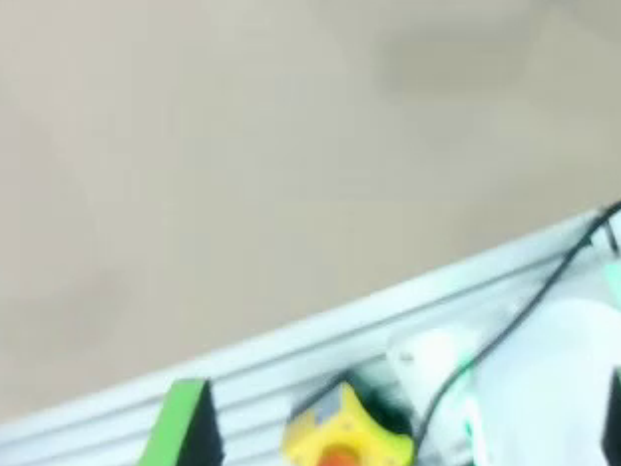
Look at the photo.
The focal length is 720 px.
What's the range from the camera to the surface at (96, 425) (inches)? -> Around 25.7 inches
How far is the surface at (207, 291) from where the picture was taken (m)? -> Around 0.409 meters
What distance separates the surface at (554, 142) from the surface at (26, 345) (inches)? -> Around 13.5 inches
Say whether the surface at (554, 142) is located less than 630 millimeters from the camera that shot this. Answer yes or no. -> Yes
